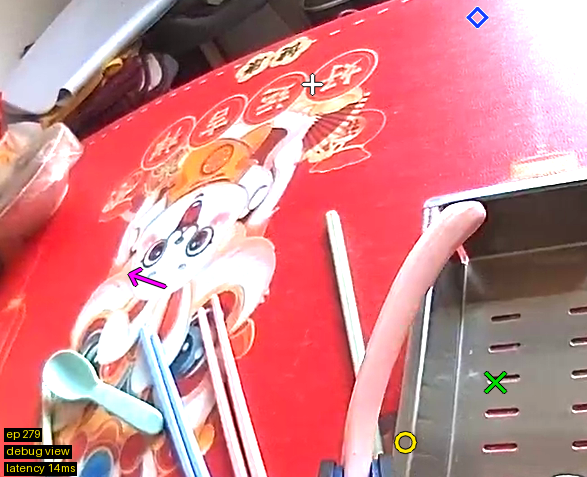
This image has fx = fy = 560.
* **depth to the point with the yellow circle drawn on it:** 18 centimeters
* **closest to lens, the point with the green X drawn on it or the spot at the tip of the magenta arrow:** the point with the green X drawn on it
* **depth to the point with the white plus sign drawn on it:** 51 centimeters
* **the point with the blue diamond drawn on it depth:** 44 centimeters
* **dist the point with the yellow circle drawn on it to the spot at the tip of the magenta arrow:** 33 centimeters
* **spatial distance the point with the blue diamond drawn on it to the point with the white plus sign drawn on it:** 16 centimeters
